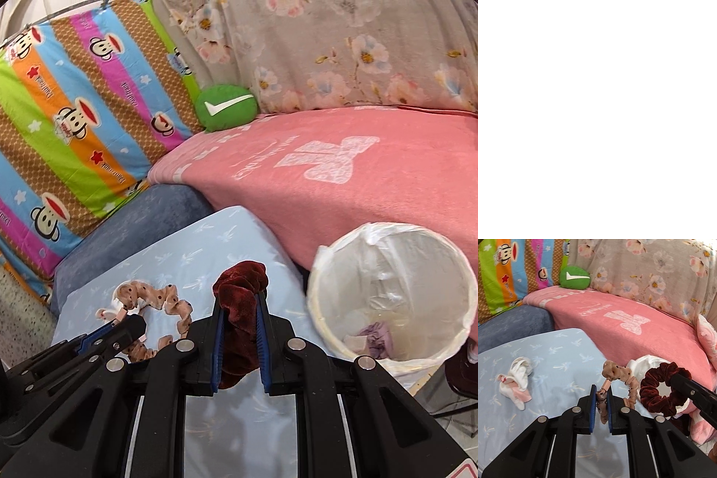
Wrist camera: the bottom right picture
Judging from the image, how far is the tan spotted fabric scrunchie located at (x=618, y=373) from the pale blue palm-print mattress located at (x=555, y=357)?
approximately 29.7 centimetres
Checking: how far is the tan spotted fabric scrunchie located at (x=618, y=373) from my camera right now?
approximately 12.1 centimetres
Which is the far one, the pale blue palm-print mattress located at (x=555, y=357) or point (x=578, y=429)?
the pale blue palm-print mattress located at (x=555, y=357)
